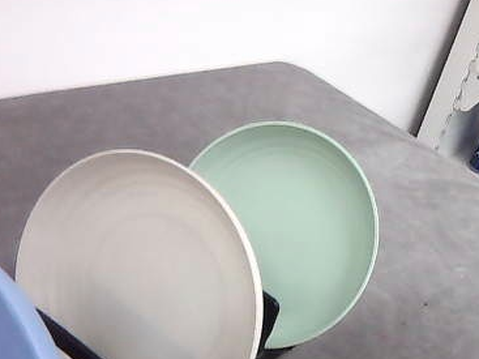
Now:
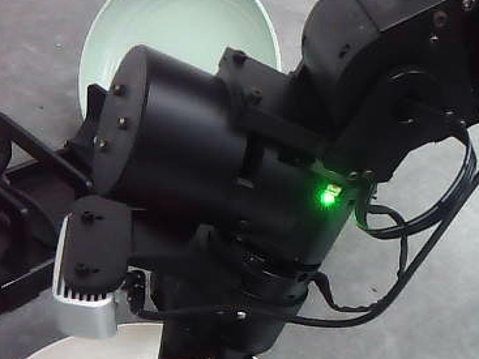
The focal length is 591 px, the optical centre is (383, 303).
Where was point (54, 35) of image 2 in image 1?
hidden
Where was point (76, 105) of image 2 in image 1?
hidden
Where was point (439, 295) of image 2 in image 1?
out of view
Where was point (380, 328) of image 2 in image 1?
out of view
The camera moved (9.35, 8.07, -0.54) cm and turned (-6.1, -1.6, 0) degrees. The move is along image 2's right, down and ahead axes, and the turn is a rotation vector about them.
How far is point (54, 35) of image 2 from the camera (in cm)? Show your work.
Match in image 1: hidden, so can't triangulate
Depth ≈ 68.0 cm
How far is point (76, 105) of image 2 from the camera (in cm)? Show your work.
Match in image 1: hidden, so can't triangulate
Depth ≈ 61.0 cm
